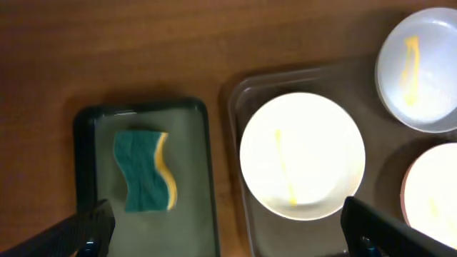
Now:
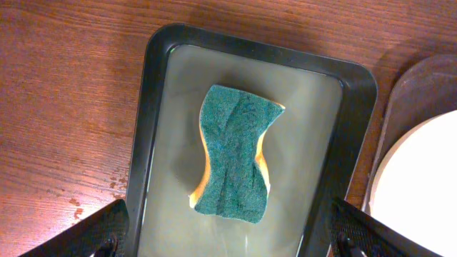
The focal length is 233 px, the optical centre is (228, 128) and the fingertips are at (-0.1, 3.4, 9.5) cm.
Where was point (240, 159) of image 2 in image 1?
[143, 172]
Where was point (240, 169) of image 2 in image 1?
[145, 178]
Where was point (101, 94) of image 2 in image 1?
[58, 160]
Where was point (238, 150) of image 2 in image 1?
[141, 167]
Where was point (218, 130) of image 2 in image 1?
[127, 159]
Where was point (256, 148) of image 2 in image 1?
[154, 163]
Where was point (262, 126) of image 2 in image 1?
[151, 149]
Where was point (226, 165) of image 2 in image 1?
[138, 178]
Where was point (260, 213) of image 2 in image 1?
[165, 202]
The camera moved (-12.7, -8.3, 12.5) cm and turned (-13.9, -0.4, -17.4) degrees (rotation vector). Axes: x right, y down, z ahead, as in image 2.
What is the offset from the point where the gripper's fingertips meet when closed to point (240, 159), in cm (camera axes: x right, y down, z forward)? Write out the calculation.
In image 1: (143, 172)
Lens distortion: small
Corrected for the turn = (143, 172) rotated by (13.9, 0.4, 17.4) degrees = (144, 89)
Parallax in x = 144 - 240 = -96 px
Pixels from centre = 144 - 228 = -84 px
Depth = (focal length * move right - pixels from centre * move ahead) / parallax = (233 * (-12.7) - (-84) * 12.5) / (-96) = (-2959.1 - (-1050)) / (-96) = -1909.1 / (-96) = 19.9 cm
Right of the camera = (x - centre x) * depth / focal length = (240 - 228) * 19.9 / 233 = 1.0 cm
Down from the camera = (y - centre y) * depth / focal length = (159 - 128) * 19.9 / 233 = 2.6 cm
From the fingertips = (right, down, depth) - fingertips = (1.0, 2.6, 19.9) - (-0.1, 3.4, 9.5) = (1.1, -0.8, 10.4) cm
Between the fingers? no
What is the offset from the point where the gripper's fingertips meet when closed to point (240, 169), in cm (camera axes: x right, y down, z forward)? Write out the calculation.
In image 1: (145, 178)
Lens distortion: small
Corrected for the turn = (145, 178) rotated by (13.9, 0.4, 17.4) degrees = (145, 95)
Parallax in x = 145 - 240 = -95 px
Pixels from centre = 145 - 228 = -83 px
Depth = (focal length * move right - pixels from centre * move ahead) / parallax = (233 * (-12.7) - (-83) * 12.5) / (-95) = (-2959.1 - (-1037.5)) / (-95) = -1921.6 / (-95) = 20.2 cm
Right of the camera = (x - centre x) * depth / focal length = (240 - 228) * 20.2 / 233 = 1.0 cm
Down from the camera = (y - centre y) * depth / focal length = (169 - 128) * 20.2 / 233 = 3.6 cm
From the fingertips = (right, down, depth) - fingertips = (1.0, 3.6, 20.2) - (-0.1, 3.4, 9.5) = (1.1, 0.2, 10.7) cm
Between the fingers? no
